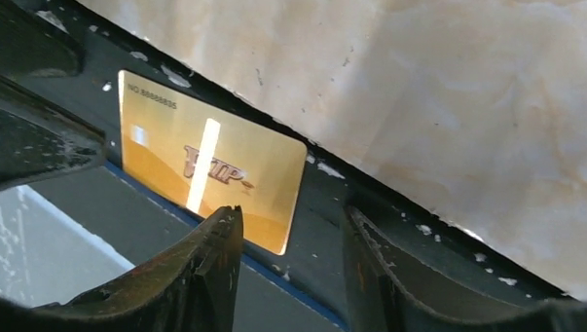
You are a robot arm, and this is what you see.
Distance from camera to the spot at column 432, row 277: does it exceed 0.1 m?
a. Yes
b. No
b.
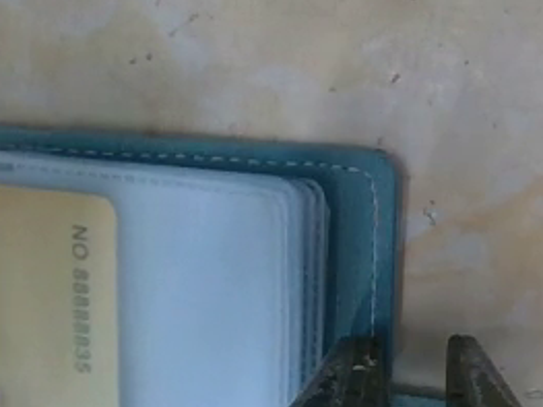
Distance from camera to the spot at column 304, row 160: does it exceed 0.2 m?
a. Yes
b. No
b.
